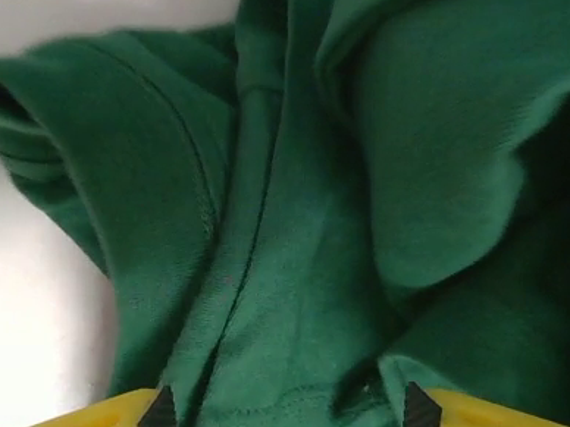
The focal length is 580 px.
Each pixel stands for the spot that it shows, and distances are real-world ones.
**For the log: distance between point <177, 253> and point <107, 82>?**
3.7 cm.

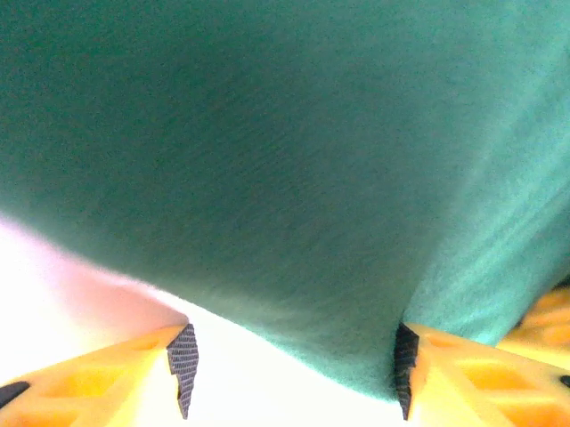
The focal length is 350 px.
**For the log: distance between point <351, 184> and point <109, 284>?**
5.8 cm.

